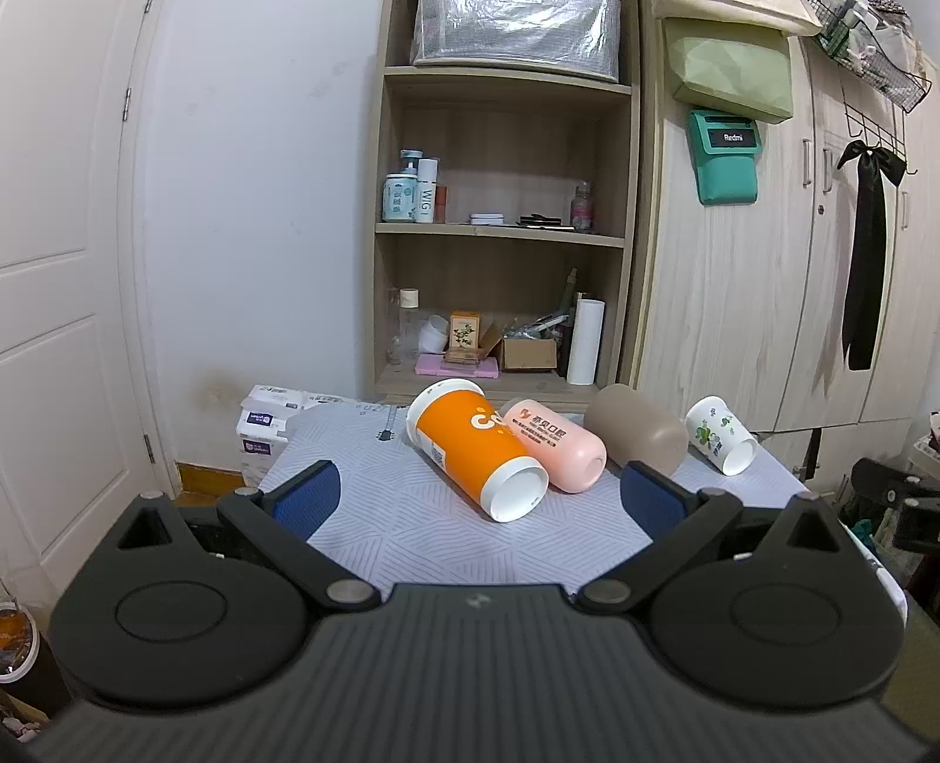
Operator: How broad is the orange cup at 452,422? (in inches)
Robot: Around 2.6 in
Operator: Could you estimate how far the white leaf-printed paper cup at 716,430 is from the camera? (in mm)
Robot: Around 437 mm
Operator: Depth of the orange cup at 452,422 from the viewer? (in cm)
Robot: Around 39.1 cm
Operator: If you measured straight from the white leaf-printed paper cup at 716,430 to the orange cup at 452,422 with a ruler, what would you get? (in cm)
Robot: Around 29.6 cm
